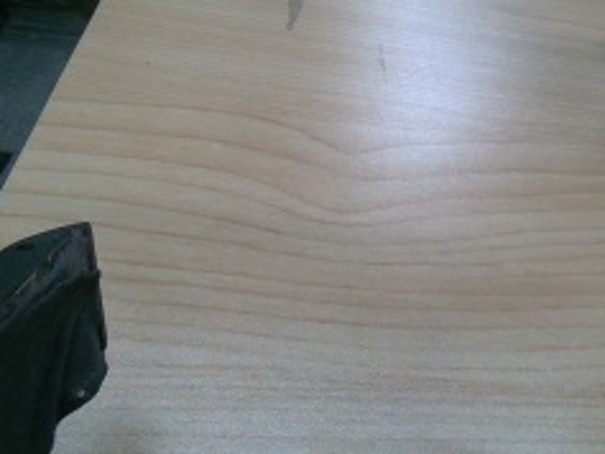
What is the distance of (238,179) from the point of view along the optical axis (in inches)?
7.56

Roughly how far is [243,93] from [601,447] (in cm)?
17.3

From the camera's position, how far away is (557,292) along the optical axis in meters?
0.177

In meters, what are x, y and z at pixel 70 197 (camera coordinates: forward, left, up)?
(0.178, 0.074, 0.009)

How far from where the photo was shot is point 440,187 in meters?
0.203

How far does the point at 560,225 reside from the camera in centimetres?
19.8

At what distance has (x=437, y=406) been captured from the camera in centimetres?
14.6

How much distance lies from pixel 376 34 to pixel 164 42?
0.101 metres

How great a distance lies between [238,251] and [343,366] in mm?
48

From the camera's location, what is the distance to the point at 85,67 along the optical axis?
222mm

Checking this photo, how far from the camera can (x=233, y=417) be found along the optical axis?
13.8 cm

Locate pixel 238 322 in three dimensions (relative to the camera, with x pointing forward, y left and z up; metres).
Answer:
(0.155, 0.018, -0.027)

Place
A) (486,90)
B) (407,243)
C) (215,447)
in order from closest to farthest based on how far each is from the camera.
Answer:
1. (215,447)
2. (407,243)
3. (486,90)

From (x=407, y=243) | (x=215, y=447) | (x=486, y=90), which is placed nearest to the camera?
(x=215, y=447)

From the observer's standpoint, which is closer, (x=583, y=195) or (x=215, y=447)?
(x=215, y=447)

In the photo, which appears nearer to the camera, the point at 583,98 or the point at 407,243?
the point at 407,243

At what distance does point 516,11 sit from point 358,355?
246 millimetres

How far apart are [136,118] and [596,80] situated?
220 mm

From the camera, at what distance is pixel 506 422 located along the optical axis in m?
0.145

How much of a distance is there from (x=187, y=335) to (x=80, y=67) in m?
0.130

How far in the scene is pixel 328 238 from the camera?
0.590ft

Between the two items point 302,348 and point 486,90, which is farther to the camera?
point 486,90

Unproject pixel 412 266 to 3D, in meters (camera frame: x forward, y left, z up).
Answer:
(0.176, -0.035, -0.013)
